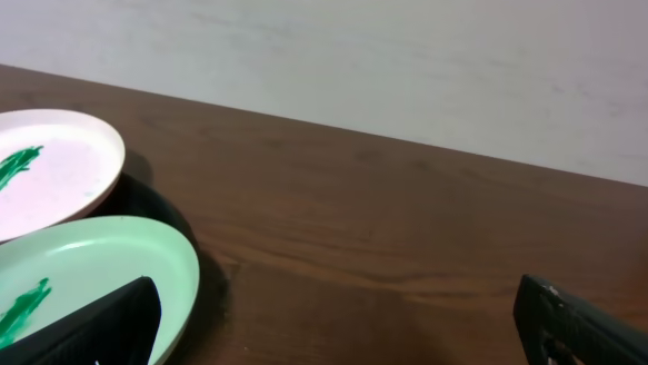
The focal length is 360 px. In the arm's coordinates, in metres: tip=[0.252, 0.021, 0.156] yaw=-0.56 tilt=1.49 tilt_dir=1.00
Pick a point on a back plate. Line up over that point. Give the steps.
Back plate: pixel (39, 171)
Where the gripper would land: below the image
Gap right in the image: about -0.274 m
Gap up in the image: about 0.239 m
Image right, in the arm's axes = (cos(yaw), sin(yaw)) = (cos(-0.56), sin(-0.56)) = (0.847, -0.531)
Image up, in the arm's axes = (-sin(yaw), cos(yaw)) = (0.531, 0.847)
Move = gap right * image right + gap up * image up = -0.274 * (0.847, -0.531) + 0.239 * (0.531, 0.847) = (-0.105, 0.348) m
Goal = tip + move = (0.252, 0.021) + (-0.105, 0.348) = (0.147, 0.369) m
Length of the move = sqrt((-0.105)^2 + 0.348^2) = 0.363 m
Already lined up (within 0.02 m)? 0.363 >= 0.02, so no
